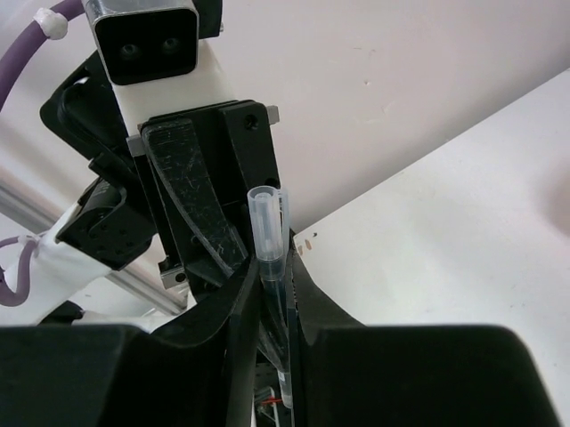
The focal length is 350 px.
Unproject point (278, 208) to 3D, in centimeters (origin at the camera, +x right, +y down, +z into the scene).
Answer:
(-0.3, -0.3, 13.6)

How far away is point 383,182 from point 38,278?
561mm

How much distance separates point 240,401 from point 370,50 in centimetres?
60.0

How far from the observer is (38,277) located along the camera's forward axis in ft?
1.044

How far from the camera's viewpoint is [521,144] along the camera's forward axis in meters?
0.551

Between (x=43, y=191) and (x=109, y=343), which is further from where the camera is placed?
(x=43, y=191)

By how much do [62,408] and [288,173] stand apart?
66.2 centimetres

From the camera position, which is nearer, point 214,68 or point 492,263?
point 214,68

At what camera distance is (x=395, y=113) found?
0.640m

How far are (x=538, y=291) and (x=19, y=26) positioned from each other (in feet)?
2.526

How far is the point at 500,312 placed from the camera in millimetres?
415

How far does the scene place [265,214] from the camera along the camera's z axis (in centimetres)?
13.1

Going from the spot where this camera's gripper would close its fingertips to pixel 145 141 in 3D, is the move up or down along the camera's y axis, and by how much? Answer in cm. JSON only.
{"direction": "up", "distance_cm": 5.1}

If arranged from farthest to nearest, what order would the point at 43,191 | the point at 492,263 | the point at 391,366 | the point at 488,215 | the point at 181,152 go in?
the point at 43,191, the point at 488,215, the point at 492,263, the point at 181,152, the point at 391,366

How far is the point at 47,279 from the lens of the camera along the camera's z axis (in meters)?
0.319

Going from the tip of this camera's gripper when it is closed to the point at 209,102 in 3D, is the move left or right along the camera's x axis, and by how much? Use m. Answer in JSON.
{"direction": "left", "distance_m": 0.033}

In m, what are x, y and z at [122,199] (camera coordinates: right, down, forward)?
(-0.121, -0.012, 0.259)

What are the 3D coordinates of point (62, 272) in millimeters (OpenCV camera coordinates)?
(-200, 51, 311)

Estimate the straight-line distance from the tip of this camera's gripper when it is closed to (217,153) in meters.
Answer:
0.061

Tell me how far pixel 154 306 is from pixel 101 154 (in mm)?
546

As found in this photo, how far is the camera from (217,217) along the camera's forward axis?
0.159 m

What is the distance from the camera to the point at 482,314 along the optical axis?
0.425 metres

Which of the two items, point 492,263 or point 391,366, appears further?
point 492,263

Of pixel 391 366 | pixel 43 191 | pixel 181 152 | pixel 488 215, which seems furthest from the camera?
pixel 43 191

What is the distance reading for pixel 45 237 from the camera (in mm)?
312

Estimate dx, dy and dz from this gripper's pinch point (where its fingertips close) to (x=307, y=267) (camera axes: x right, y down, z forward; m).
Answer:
(0.044, 0.075, 0.496)

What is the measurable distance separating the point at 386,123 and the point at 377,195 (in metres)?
0.134
